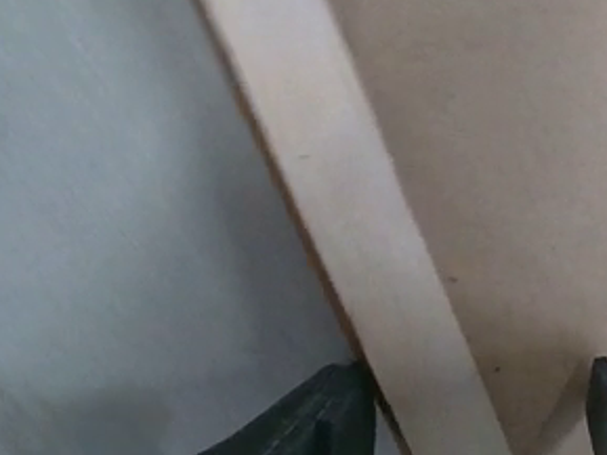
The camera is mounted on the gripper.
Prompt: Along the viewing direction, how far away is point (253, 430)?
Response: About 0.112 m

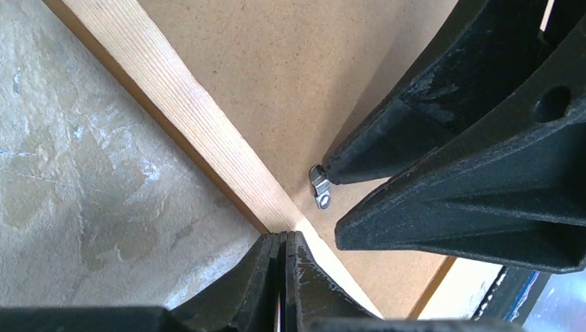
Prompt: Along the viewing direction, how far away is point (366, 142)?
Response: About 0.148 m

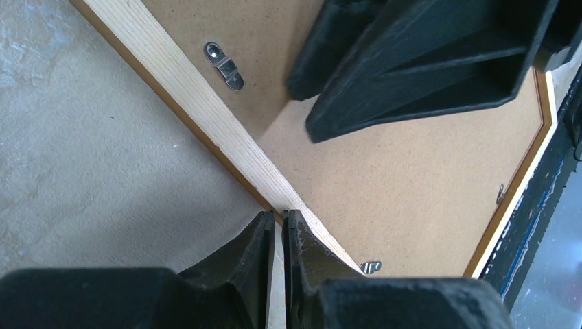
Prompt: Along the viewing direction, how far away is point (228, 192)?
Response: About 0.149 m

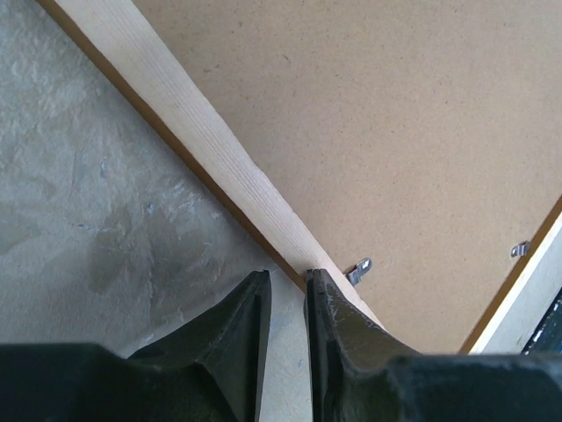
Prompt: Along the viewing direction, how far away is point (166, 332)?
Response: About 0.143 m

